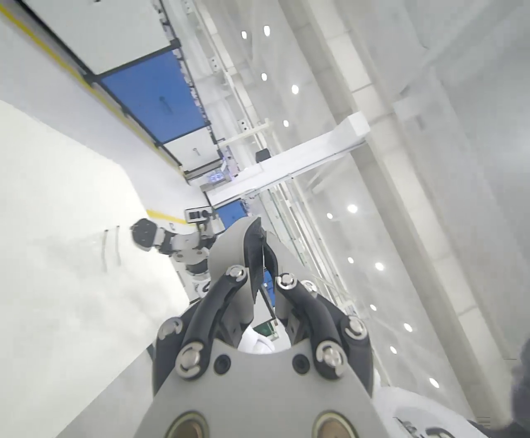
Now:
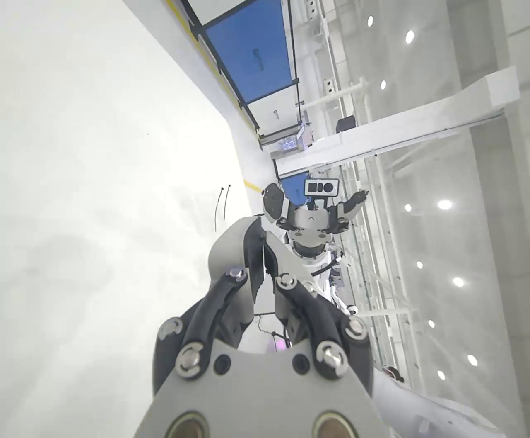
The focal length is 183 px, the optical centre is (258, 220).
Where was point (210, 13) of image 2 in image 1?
[107, 67]
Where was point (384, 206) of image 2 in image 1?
[311, 217]
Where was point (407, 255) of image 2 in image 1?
[339, 255]
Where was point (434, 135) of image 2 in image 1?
[327, 157]
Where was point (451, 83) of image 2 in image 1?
[330, 121]
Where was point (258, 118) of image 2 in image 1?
[178, 156]
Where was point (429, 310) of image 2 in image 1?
[367, 297]
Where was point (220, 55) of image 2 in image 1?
[125, 102]
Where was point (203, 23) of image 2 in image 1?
[97, 73]
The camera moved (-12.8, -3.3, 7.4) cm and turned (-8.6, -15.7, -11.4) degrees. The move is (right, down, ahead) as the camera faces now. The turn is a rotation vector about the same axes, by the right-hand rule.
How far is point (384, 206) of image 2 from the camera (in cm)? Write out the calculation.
Match in image 1: (311, 217)
Lens distortion: small
With the camera's turn undone = (311, 217) rotated by (8.6, 15.7, 11.4) degrees = (375, 205)
Shift in x = 375 - 384 = -9 px, too small to triangulate
Estimated depth ≈ 407.2 cm
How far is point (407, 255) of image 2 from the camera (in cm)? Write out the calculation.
Match in image 1: (339, 255)
Lens distortion: small
With the camera's turn undone = (339, 255) rotated by (8.6, 15.7, 11.4) degrees = (398, 254)
Shift in x = 398 - 407 = -9 px, too small to triangulate
Estimated depth ≈ 391.5 cm
